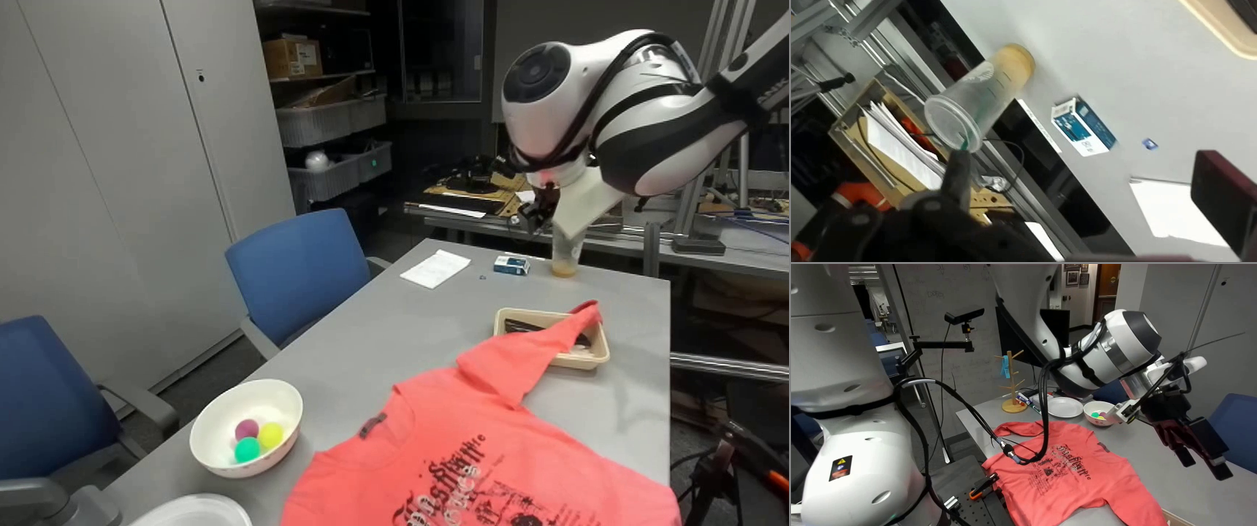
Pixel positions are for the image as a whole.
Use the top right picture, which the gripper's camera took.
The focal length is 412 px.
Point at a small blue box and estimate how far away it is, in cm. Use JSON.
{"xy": [1084, 126], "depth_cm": 66.3}
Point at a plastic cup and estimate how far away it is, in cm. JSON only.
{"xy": [987, 93], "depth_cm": 58.8}
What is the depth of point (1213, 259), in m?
0.733
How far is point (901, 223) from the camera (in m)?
0.115
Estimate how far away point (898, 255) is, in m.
0.113
